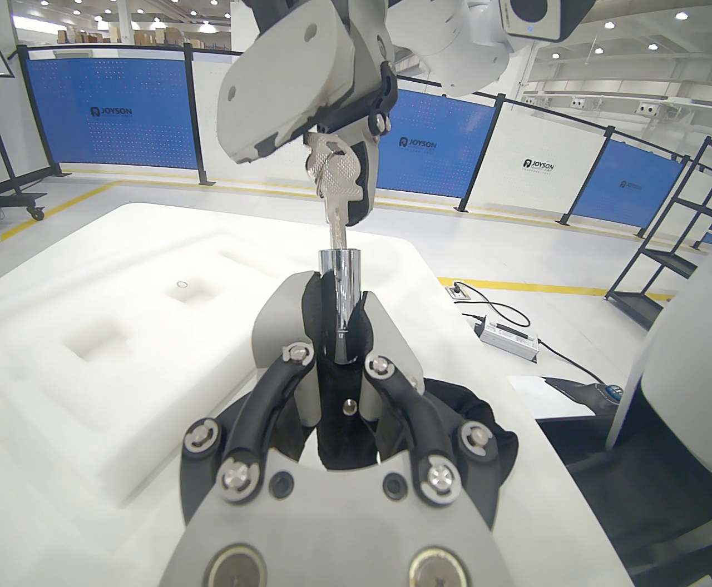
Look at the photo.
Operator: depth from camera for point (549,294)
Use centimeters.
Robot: About 175.9 centimeters.
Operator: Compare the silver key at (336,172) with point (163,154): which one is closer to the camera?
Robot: The silver key at (336,172).
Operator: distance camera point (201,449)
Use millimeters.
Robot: About 69 millimeters.
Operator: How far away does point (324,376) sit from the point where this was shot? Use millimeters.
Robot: About 111 millimeters.
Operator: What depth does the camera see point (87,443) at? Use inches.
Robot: About 5.3 inches.
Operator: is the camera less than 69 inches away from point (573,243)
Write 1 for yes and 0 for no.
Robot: 0
